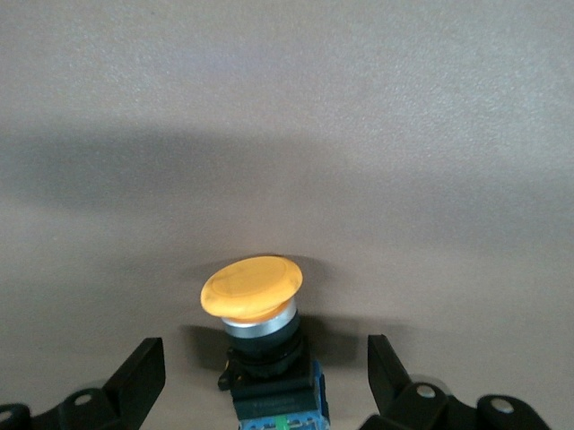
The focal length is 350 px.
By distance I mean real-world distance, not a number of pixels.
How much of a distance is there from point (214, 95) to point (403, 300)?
116 millimetres

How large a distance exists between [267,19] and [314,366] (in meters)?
0.137

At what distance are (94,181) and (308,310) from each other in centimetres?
10.7

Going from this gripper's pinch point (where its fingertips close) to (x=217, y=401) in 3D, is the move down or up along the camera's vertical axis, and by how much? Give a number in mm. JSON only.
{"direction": "down", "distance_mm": 31}

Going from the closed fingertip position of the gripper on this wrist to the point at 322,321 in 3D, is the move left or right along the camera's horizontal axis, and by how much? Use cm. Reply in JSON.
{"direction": "right", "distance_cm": 2.6}

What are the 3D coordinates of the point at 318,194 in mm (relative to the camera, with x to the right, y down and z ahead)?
(12, -9, 142)

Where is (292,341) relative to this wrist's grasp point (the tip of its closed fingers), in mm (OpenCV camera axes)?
(12, -11, -30)

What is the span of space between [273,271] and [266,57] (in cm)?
8.2

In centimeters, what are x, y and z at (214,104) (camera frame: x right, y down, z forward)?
(-2.9, -4.4, 13.5)

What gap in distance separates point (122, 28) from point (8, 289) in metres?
0.127

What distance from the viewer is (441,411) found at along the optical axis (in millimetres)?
95

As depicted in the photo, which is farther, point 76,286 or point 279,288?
point 76,286

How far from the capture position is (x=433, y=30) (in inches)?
4.95

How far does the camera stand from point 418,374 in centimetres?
16.0

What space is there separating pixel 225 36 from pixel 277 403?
14.1cm

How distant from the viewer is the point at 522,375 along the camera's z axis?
15.7 centimetres

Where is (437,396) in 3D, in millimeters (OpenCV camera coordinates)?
(43, 53, 100)

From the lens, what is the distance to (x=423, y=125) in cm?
13.4

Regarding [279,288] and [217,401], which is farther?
[217,401]

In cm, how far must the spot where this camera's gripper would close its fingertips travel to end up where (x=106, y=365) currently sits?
7.8

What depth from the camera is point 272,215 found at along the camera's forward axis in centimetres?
14.5

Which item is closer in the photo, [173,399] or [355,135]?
[355,135]

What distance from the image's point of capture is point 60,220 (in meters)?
0.149

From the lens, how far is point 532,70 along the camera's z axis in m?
0.127

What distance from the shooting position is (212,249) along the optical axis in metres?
0.150
